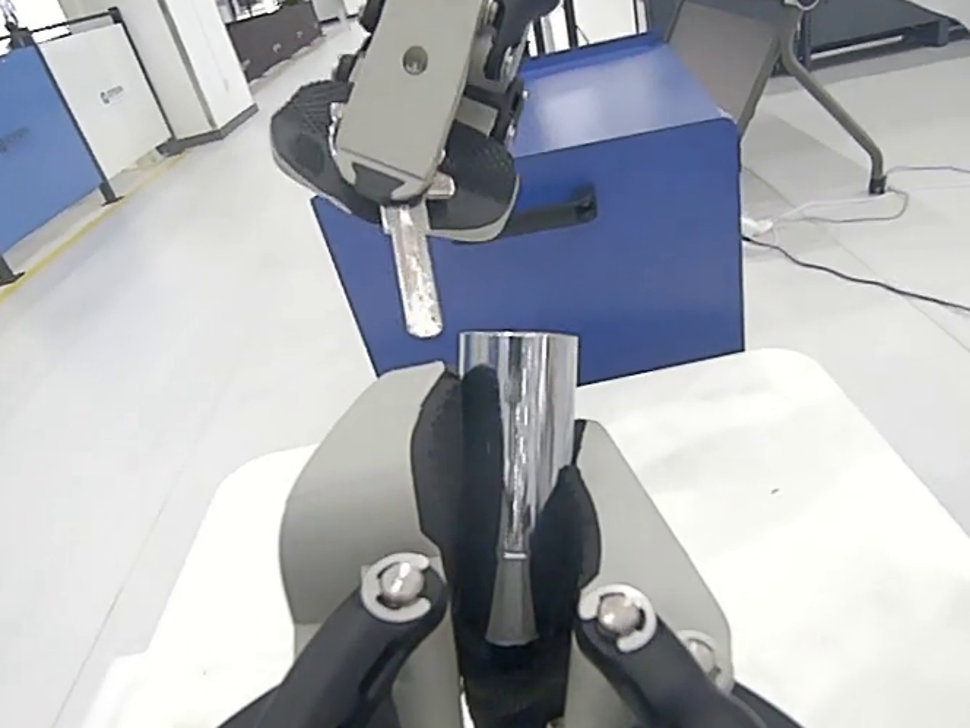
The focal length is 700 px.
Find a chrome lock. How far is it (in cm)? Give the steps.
Position in the image: (516, 439)
Endpoints: (518, 332), (518, 645)
Apparent size = 645 − 332 = 313 px
True size ≈ 5.0 cm
Distance = focal length × true size ÷ apparent size = 700 × 5.0 ÷ 313 = 11.2 cm
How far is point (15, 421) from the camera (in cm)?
233.0
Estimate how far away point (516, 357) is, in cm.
11.3
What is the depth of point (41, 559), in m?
1.677
